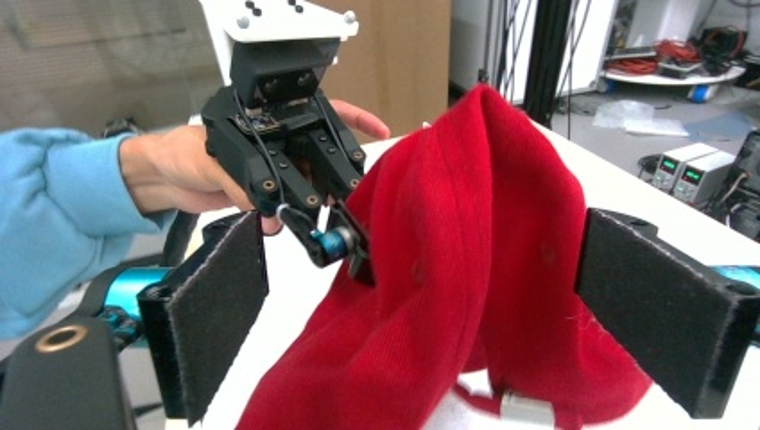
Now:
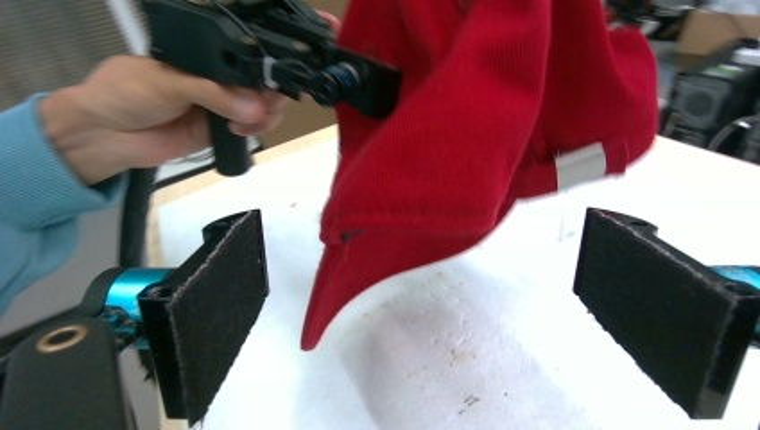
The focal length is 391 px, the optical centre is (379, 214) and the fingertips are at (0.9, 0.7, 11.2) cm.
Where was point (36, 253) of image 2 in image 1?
[98, 255]
